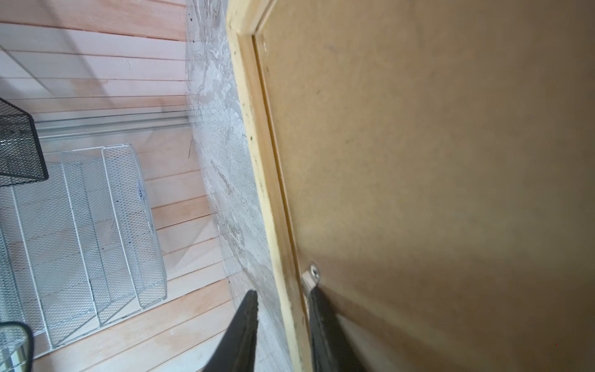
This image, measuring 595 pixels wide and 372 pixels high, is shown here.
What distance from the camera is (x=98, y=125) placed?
19.54 inches

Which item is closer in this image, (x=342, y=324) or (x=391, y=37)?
(x=391, y=37)

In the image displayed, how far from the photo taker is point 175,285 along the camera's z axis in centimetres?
57.3

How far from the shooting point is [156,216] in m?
0.562

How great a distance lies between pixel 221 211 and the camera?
36.5cm

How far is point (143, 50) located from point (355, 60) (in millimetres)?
402

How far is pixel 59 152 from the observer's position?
0.472 m

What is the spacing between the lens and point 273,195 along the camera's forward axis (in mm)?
103

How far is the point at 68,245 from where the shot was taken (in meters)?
0.472

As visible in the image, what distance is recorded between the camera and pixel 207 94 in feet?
0.866

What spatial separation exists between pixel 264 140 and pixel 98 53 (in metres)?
0.386

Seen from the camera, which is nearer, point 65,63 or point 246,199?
point 246,199

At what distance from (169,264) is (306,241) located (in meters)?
0.601

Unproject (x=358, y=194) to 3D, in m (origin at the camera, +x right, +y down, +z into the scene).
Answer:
(0.023, 0.003, 0.064)

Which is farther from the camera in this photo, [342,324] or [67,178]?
[67,178]

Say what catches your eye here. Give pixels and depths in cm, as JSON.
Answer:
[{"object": "backing board", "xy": [418, 161], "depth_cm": 4.8}]

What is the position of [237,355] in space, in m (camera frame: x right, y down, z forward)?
(-0.013, 0.047, 0.060)

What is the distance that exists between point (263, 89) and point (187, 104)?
0.470 m
